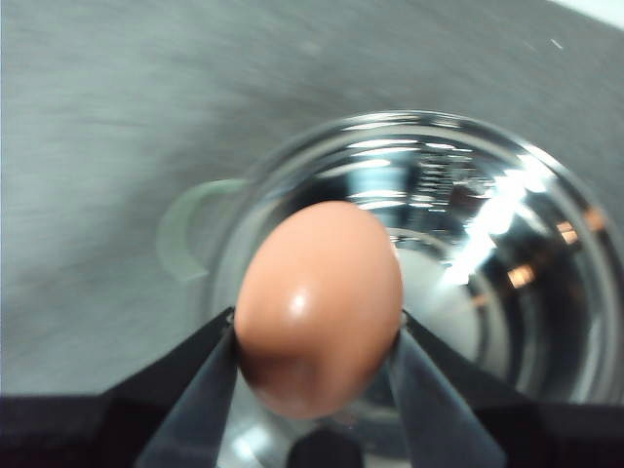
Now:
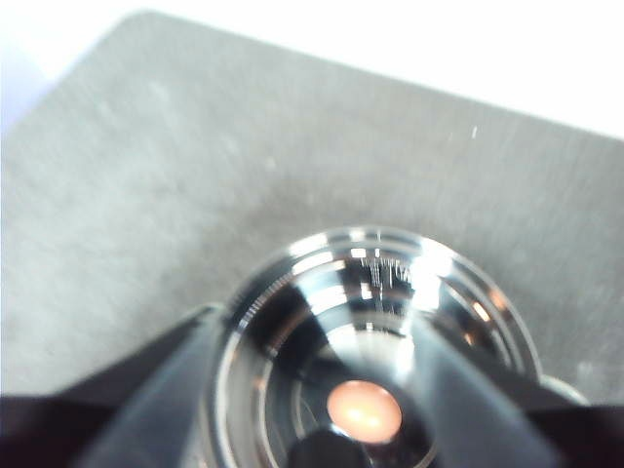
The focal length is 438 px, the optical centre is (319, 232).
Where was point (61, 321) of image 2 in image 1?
[54, 187]
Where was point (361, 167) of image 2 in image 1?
[416, 64]
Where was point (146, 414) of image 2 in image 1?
on the gripper
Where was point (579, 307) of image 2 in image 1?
out of view
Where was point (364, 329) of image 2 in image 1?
[397, 240]
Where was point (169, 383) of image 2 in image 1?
on the gripper
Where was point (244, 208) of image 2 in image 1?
[273, 92]
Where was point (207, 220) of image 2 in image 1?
[229, 101]
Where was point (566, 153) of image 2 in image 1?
out of view
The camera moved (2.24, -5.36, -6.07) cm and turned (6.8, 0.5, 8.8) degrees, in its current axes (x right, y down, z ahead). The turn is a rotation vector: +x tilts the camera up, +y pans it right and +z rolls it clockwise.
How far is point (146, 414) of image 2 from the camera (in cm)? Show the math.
Same point in image 1: it moves with the camera, so can't triangulate
Depth ≈ 8.3 cm
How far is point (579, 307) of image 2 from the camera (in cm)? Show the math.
Same point in image 1: out of view, so can't triangulate
Depth ≈ 42.8 cm
